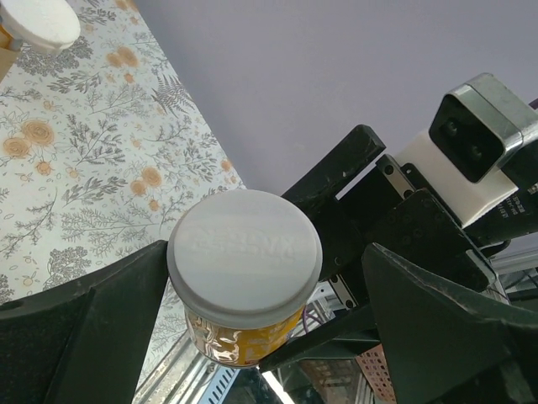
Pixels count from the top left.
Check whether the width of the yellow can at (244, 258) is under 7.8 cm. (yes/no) yes
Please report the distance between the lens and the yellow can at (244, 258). The yellow can at (244, 258) sits about 0.134 m away.
